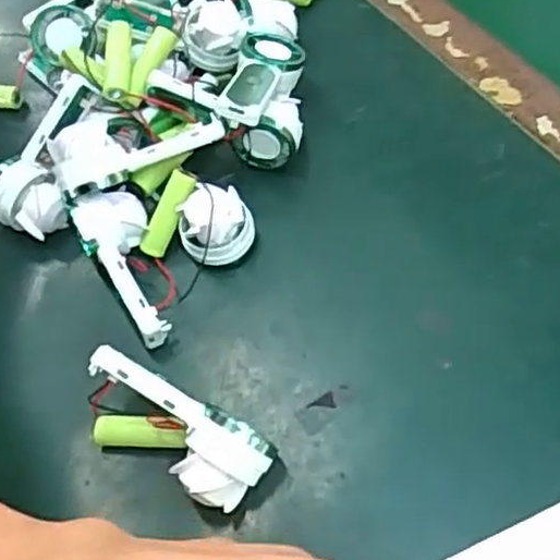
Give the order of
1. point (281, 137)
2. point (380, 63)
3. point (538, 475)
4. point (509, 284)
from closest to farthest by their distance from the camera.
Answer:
point (538, 475), point (509, 284), point (281, 137), point (380, 63)

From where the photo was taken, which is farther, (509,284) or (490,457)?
(509,284)

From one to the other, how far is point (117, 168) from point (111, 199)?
18 mm

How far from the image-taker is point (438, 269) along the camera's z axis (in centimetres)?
40.2

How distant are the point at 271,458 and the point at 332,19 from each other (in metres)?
0.335

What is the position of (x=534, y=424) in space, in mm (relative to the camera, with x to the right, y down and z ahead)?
(126, 71, 355)

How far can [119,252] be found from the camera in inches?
16.14

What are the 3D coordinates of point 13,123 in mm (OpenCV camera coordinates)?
(-179, -107, 506)

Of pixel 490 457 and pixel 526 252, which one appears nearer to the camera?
pixel 490 457

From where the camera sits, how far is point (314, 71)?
48.5 centimetres

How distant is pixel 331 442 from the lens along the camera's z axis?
366 millimetres

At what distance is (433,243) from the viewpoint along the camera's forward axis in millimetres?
410

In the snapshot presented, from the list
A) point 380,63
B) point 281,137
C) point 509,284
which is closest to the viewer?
point 509,284

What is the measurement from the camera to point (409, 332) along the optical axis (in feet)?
1.274

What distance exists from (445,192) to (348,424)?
0.493 ft

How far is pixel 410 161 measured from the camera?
0.440 m

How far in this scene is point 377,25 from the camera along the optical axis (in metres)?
0.515

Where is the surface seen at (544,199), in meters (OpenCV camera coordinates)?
(0.157, -0.047, 0.415)

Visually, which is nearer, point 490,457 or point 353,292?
point 490,457

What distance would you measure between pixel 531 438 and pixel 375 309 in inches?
4.10

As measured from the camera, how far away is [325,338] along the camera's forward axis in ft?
1.289

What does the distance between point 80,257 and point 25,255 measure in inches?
1.36

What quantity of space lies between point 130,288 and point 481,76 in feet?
0.888
